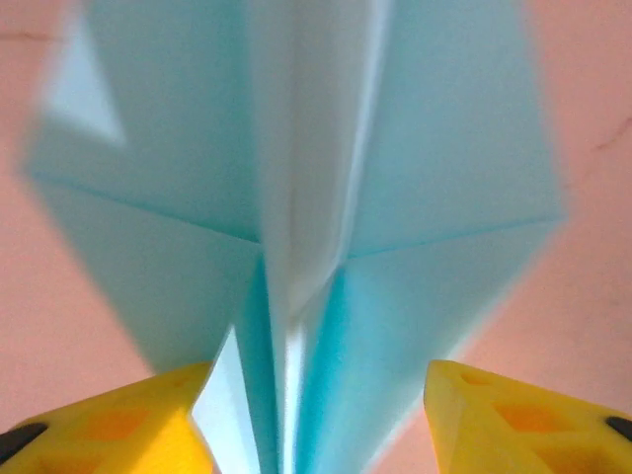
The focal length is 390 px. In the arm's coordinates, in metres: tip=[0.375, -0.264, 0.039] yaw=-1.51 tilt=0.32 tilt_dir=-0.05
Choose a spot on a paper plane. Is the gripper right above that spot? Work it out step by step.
Paper plane: at (434, 178)
Going straight down, the gripper lands at: (320, 352)
Offset right in the image: about 0.032 m
Offset up in the image: about 0.048 m
Image right, in the arm's axes = (cos(yaw), sin(yaw)) = (cos(-1.51), sin(-1.51)) = (0.061, -0.998)
Image up, in the arm's axes = (-sin(yaw), cos(yaw)) = (0.998, 0.061)
Move = offset right * image right + offset up * image up = 0.032 * (0.061, -0.998) + 0.048 * (0.998, 0.061) = (0.050, -0.029) m
Target = tip + move = (0.375, -0.264) + (0.050, -0.029) = (0.425, -0.293) m
Length of the move = sqrt(0.050^2 + (-0.029)^2) = 0.058 m
Lined up (within 0.02 m)? 0.058 >= 0.02, so no
